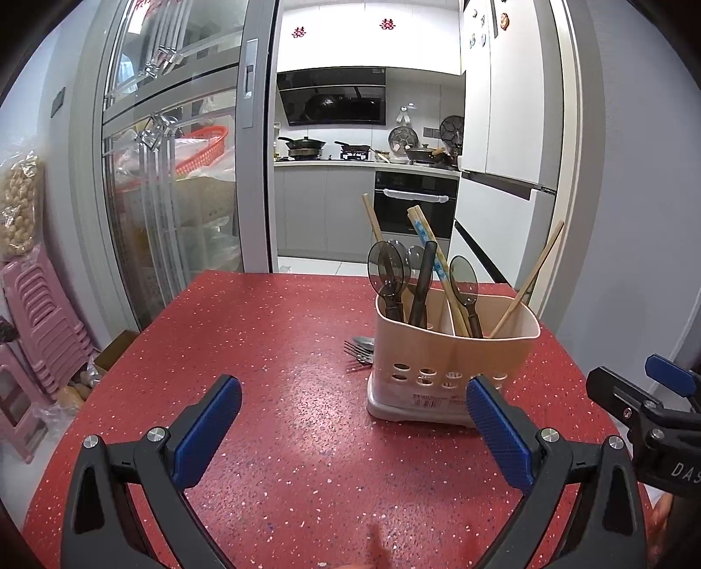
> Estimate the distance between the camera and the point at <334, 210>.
77 inches
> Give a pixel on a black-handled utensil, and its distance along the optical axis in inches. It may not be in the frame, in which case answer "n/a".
<423, 285>, 11 inches
